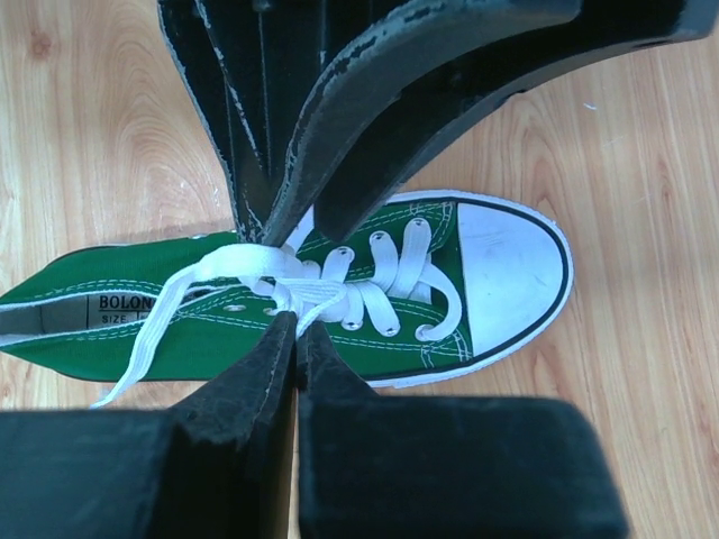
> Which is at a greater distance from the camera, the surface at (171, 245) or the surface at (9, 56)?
the surface at (9, 56)
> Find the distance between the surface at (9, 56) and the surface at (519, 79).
approximately 27.3 cm
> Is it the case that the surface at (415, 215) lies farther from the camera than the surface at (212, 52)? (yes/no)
yes
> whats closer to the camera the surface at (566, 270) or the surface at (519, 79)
the surface at (519, 79)
